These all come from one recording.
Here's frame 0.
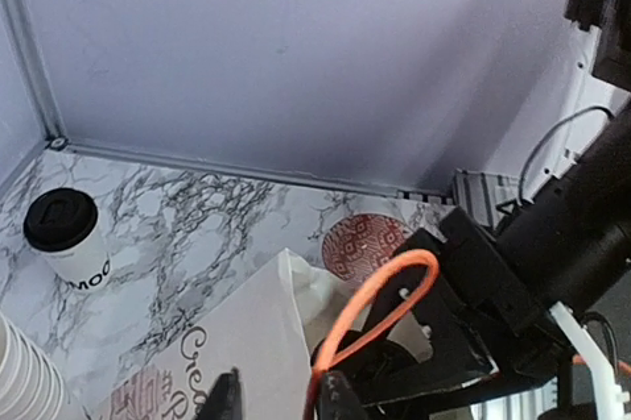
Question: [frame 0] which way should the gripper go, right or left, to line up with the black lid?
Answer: Left

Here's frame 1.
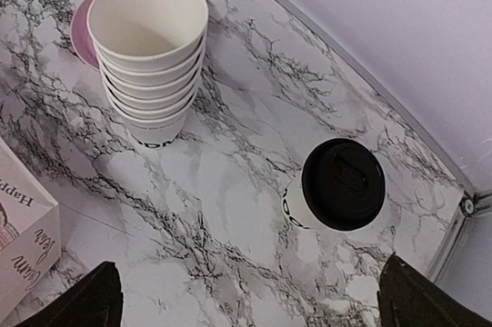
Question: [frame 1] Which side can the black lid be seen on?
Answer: Right

